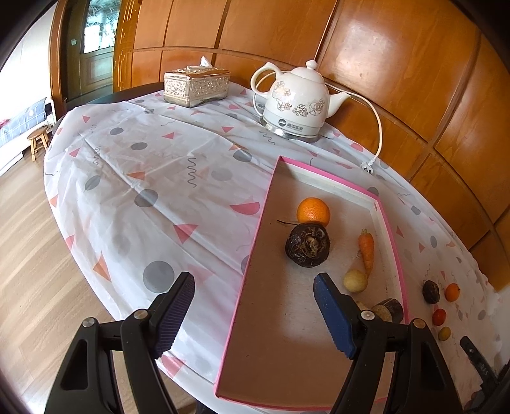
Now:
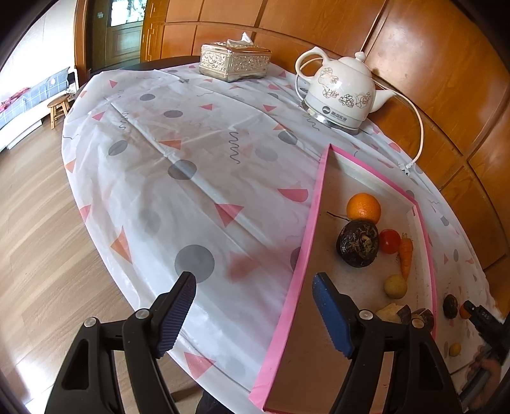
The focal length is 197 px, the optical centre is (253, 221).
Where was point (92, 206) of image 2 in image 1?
[76, 235]
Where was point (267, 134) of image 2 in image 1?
[223, 155]
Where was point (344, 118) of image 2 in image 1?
[301, 128]
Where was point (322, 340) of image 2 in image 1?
[279, 336]
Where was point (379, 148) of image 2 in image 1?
[340, 151]
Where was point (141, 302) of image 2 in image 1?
[121, 313]
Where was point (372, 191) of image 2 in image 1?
[328, 194]
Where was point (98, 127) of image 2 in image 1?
[75, 163]
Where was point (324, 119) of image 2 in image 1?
[281, 132]
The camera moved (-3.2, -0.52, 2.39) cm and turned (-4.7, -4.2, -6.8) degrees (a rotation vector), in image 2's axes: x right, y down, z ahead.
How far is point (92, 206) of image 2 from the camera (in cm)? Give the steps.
Same point in image 1: (76, 235)
Lens distortion: too large to triangulate
Estimated depth ≈ 15.5 cm
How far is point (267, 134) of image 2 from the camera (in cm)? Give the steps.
Same point in image 1: (223, 155)
Lens distortion: too large to triangulate
Estimated depth ≈ 26.3 cm
